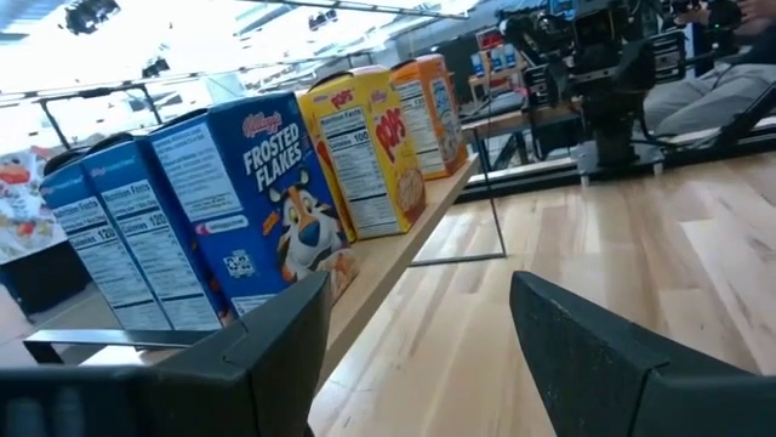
which is deeper the blue box at 125,175 or the orange box at 418,78
Tell me briefly.
The orange box is further away.
From the camera, how far is the yellow box at 357,105? Tell me briefly.
Close to 271 millimetres.
Could you work out the distance between the blue box at 125,175 and the orange box at 418,78? Tell me briefly.
The distance is about 283 millimetres.
Roughly how long would you say the blue box at 125,175 is? Tell me briefly.
I'd guess 102 millimetres.
Measure longest side of the yellow box at 357,105. Tell me briefly.
My estimate is 120 millimetres.
